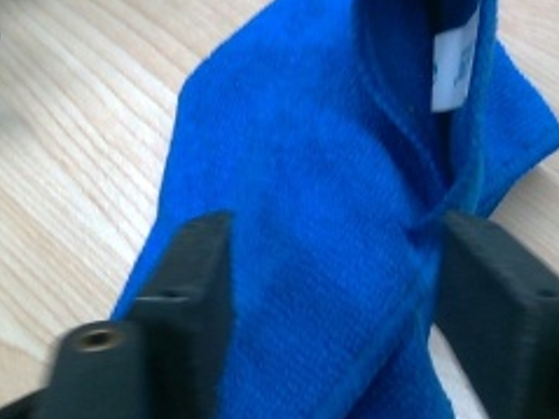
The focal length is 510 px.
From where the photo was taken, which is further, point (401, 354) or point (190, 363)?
point (401, 354)

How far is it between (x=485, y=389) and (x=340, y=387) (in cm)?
3.1

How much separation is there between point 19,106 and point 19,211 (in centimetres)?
5.6

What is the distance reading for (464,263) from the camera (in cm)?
8.5

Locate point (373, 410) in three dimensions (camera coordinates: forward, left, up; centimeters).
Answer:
(10.3, -1.9, -4.2)

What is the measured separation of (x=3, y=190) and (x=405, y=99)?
0.15 metres

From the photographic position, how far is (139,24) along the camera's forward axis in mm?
243

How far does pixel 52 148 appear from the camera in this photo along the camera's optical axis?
0.20 meters

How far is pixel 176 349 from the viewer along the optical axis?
6.9cm

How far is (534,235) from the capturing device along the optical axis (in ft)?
0.55

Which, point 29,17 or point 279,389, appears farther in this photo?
point 29,17

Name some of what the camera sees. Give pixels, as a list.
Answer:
- blue cloth (314, 172)
- white tag (454, 62)

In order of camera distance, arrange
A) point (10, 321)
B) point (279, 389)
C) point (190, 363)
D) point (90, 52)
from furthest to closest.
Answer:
1. point (90, 52)
2. point (10, 321)
3. point (279, 389)
4. point (190, 363)

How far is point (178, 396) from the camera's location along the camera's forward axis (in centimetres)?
7.1

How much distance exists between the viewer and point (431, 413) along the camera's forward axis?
0.10m

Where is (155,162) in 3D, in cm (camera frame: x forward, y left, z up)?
(19.7, 4.7, 1.8)

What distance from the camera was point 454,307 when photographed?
8.9cm

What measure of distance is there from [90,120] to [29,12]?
87 millimetres
